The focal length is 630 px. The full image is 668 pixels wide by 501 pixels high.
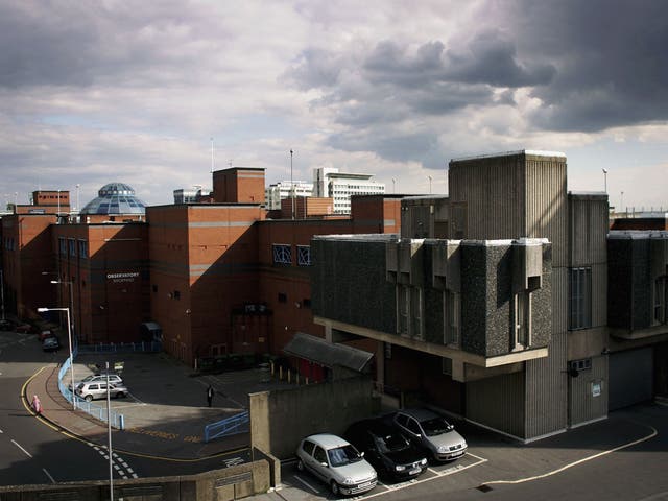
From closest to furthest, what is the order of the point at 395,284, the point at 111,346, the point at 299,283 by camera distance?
1. the point at 395,284
2. the point at 299,283
3. the point at 111,346

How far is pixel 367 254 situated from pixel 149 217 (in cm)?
3594

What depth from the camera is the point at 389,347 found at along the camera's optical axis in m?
34.5

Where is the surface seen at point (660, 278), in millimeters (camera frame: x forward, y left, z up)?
(29016, -15141, -1284)

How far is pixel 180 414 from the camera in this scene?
3694 centimetres

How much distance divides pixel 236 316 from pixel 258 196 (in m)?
14.4

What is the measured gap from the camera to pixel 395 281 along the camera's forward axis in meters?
28.1

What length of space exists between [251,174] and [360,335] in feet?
108

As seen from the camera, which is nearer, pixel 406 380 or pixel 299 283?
pixel 406 380

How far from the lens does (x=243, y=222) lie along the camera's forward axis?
52781 millimetres

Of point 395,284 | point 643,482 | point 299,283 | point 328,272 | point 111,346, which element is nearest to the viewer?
point 643,482

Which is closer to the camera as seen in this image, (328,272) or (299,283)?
(328,272)

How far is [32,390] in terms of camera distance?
143 ft

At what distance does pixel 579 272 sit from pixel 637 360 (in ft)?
23.2

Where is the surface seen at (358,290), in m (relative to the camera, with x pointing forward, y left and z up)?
(31.03, -1.22, -1.99)

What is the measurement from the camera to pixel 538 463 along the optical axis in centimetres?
2412

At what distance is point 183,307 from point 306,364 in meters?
13.8

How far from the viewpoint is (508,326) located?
24219mm

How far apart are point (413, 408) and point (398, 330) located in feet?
15.6

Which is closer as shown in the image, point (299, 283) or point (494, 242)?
point (494, 242)

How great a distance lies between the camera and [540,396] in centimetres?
2661

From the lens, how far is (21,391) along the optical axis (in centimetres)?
4334

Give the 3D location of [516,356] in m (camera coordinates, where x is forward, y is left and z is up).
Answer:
(24.45, -7.13, -4.14)
